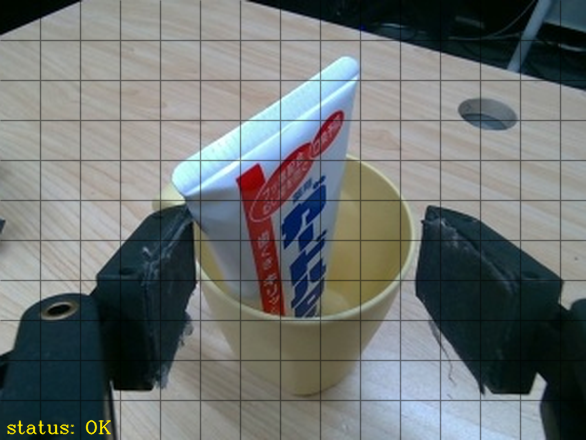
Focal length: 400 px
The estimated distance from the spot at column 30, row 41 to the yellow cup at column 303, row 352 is 0.535 m.
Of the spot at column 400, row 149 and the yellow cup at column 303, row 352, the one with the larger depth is the spot at column 400, row 149.
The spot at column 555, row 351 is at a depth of 0.068 m.
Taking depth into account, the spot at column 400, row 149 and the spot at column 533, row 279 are 0.279 m apart.
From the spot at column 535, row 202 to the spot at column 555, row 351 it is 0.266 m.
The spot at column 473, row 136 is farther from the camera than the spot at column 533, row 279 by 0.276 m.
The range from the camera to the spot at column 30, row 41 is 0.472 m.
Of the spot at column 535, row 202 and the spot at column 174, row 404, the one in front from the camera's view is the spot at column 174, row 404.
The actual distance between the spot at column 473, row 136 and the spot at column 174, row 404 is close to 0.306 m.
